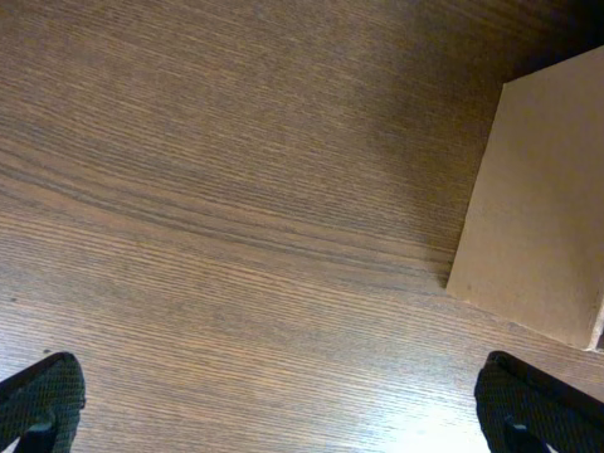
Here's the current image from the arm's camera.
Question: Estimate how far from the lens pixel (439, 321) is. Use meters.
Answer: Looking through the camera, pixel (439, 321) is about 0.260 m away.

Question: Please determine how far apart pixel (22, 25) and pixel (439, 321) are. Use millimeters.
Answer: A string stretched from pixel (22, 25) to pixel (439, 321) would measure 289 mm.

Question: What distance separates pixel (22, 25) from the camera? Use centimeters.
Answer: Looking through the camera, pixel (22, 25) is about 20.5 cm away.

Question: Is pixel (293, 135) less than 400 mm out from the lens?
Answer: yes

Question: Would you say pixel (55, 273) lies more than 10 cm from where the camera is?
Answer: yes

